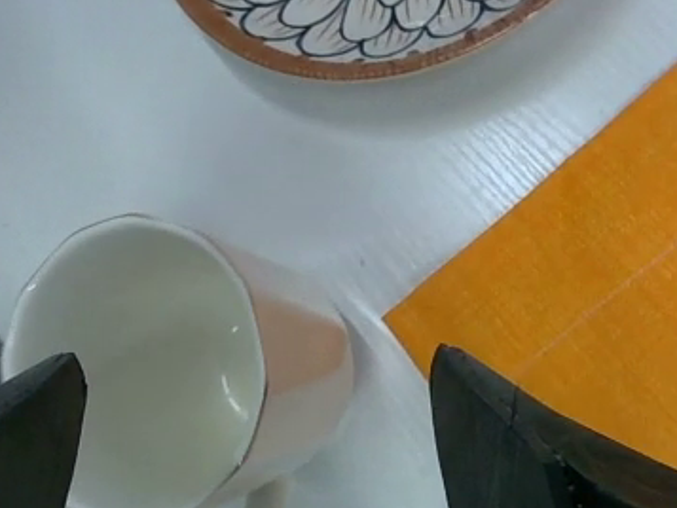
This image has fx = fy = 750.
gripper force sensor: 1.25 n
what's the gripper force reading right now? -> 1.25 n
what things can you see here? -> a cup, part of a patterned dish with a brown rim, an orange cloth or napkin, and the dark gripper fingers, all over a white surface.
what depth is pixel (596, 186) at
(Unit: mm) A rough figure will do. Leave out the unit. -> 270
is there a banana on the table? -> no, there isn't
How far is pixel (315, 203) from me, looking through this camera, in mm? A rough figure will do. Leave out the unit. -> 303
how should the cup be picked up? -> gently, since it could chip or break
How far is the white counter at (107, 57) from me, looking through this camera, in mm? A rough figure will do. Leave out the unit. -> 349
